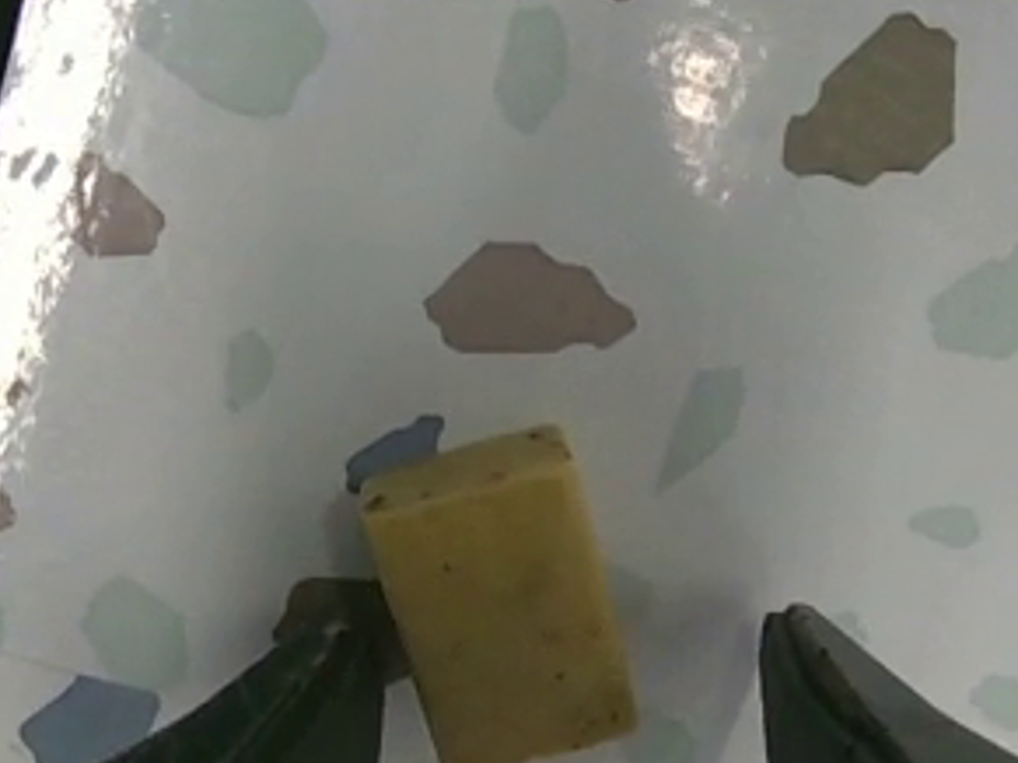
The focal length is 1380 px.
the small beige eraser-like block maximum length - 1.3 inches
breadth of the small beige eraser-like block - 0.8 inches
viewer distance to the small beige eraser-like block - 5.4 inches
